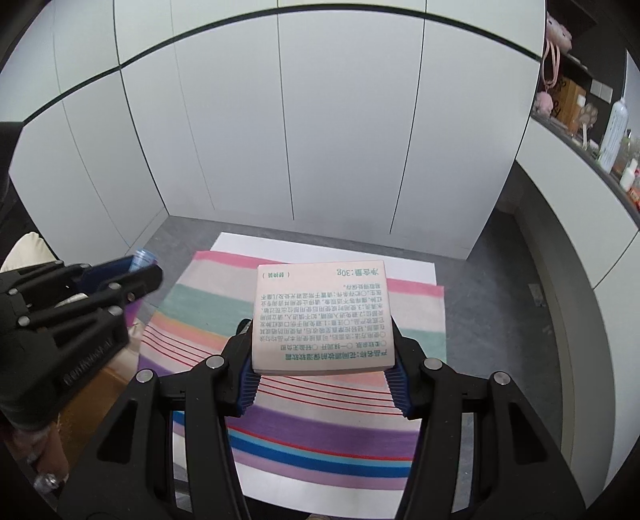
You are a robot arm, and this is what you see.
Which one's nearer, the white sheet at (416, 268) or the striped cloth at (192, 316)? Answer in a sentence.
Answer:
Of the white sheet at (416, 268) and the striped cloth at (192, 316), the camera is closer to the striped cloth.
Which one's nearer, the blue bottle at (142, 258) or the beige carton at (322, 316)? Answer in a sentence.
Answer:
Of the blue bottle at (142, 258) and the beige carton at (322, 316), the camera is closer to the beige carton.
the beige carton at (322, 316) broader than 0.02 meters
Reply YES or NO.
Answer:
YES
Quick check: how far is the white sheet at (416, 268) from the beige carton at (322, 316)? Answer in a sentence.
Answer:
From the white sheet at (416, 268) to the beige carton at (322, 316) it is 19.7 inches.
